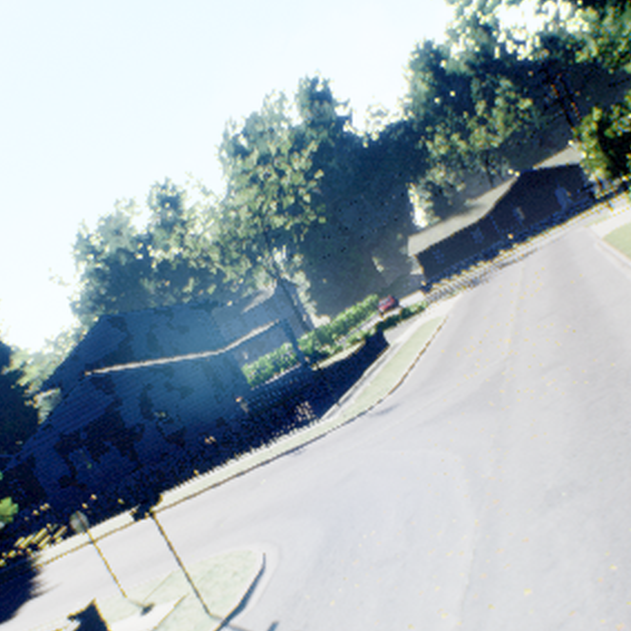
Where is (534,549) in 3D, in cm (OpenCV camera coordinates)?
(269, 295, 862)

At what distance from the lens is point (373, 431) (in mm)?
20670

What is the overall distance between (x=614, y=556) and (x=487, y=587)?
1.49m

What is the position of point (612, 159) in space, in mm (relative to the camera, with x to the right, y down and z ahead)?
(20592, -10339, 52736)

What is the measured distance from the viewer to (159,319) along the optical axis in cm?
4644

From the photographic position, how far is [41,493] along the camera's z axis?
57.8 meters

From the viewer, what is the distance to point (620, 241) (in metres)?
34.0

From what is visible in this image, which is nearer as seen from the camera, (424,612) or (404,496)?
(424,612)

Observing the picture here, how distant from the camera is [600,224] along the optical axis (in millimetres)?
49967

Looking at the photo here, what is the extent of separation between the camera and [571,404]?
13716mm

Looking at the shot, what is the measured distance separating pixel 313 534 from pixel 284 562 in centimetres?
106

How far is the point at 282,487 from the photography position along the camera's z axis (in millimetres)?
19546

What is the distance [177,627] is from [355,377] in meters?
22.7

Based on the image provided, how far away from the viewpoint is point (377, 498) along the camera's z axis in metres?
13.9

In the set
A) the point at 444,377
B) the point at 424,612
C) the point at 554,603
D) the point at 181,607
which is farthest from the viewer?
the point at 444,377

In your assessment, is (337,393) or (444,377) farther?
(337,393)

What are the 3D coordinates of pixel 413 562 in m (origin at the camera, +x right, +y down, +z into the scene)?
(1.41, 3.65, 10.01)

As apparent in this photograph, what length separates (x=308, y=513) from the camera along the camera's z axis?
1536cm

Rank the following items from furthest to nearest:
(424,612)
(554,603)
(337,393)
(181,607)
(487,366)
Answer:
1. (337,393)
2. (487,366)
3. (181,607)
4. (424,612)
5. (554,603)

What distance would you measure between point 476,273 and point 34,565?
5056 cm

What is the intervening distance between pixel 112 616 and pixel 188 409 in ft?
71.5

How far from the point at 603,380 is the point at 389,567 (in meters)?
6.54

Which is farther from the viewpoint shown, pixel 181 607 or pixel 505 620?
pixel 181 607
